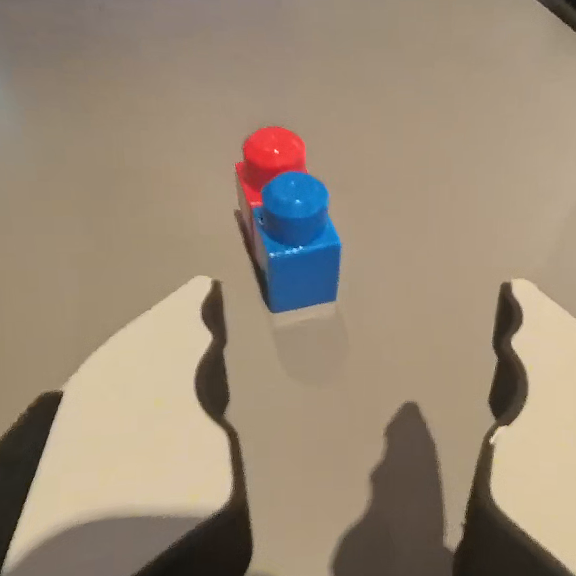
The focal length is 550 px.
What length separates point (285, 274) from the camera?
23.5cm

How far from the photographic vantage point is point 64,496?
2.96 inches

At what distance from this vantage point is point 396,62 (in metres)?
0.399

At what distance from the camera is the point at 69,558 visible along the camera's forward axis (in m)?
0.067

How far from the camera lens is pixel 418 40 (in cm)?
42.2

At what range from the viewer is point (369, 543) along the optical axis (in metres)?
0.184

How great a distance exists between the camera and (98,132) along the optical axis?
345 millimetres

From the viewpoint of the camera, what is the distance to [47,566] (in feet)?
0.218

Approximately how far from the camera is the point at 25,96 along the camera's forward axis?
0.369 metres
